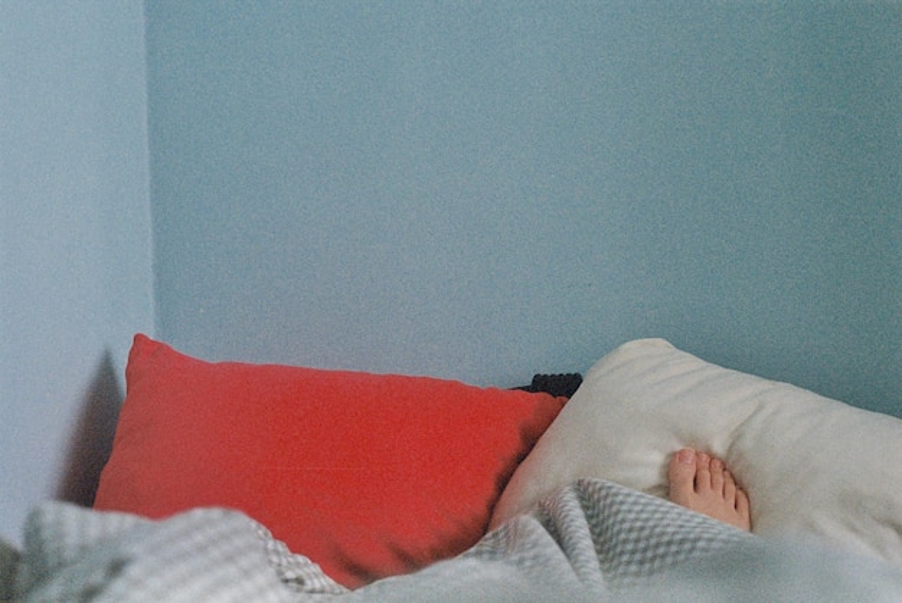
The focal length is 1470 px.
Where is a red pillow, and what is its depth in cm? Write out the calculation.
Position in the image: (319, 456)
Edges: (115, 435), (509, 474)
Apparent size = √((509 - 115)² + (474 - 435)²) = 396 px
Actual size ≈ 52.0 cm
Depth = focal length × actual size / apparent size = 1470 × 52.0 / 396 = 193.0 cm
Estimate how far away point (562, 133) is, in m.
2.203
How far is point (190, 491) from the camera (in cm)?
187.0
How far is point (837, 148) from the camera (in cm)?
209.6
